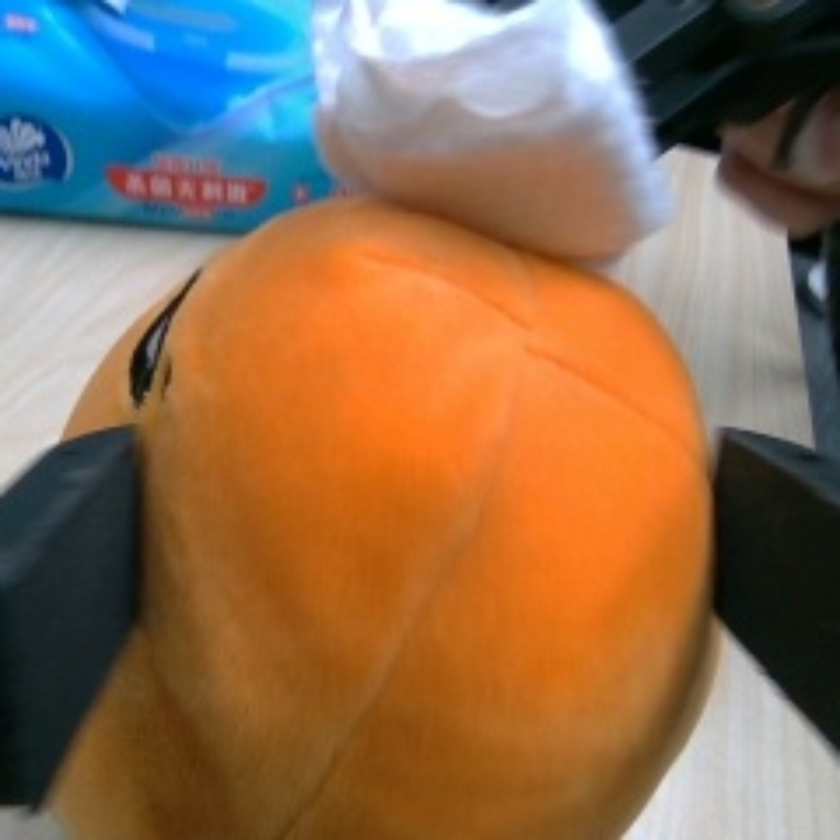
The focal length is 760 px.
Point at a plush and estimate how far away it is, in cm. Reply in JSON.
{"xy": [414, 663], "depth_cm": 8.6}
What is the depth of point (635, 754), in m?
0.09
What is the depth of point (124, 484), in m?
0.08
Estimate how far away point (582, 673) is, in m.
0.09
